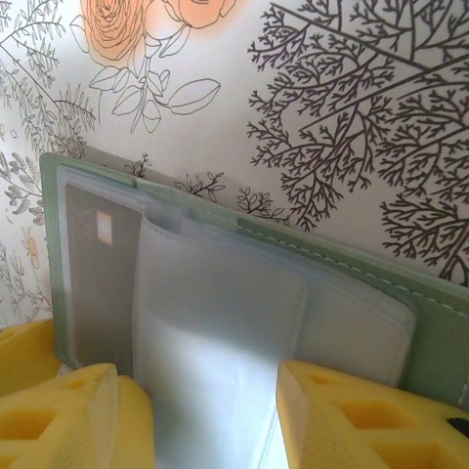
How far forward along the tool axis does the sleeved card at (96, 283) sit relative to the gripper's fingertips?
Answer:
Still 6.4 cm.
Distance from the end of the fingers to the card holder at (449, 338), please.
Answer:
It measures 5.4 cm.
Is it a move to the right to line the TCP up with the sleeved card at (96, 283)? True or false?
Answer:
false
